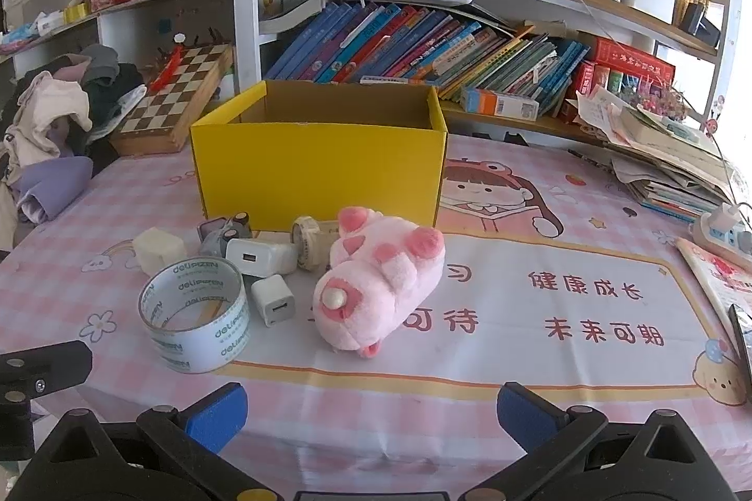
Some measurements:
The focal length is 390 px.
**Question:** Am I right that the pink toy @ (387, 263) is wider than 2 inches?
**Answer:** yes

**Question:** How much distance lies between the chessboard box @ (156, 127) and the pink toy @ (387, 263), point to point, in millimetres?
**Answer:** Estimated: 530 millimetres.

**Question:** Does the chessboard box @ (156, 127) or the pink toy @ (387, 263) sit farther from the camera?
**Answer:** That's the chessboard box.

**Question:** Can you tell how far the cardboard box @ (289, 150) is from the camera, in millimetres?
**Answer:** About 327 millimetres.

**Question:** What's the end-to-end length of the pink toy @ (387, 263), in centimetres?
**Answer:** That's around 9.8 centimetres.

